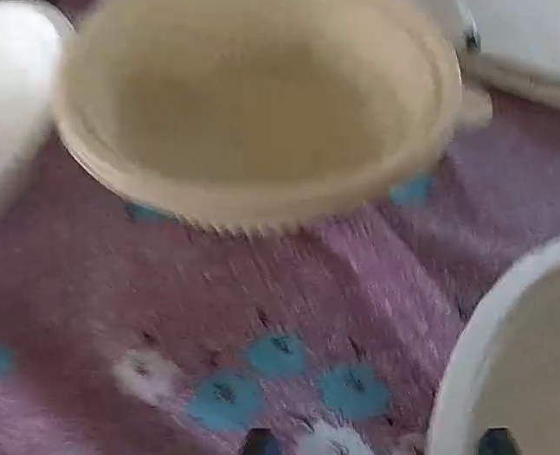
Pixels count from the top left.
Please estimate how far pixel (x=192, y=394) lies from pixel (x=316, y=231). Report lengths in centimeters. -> 7.3 centimeters
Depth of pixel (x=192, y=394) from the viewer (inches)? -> 6.3 inches
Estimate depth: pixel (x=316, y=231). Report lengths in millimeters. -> 193 millimeters
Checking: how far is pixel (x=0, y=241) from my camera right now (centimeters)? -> 19.2 centimeters
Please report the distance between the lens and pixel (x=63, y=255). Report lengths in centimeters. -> 18.9 centimeters
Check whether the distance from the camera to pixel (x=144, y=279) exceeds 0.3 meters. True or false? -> False
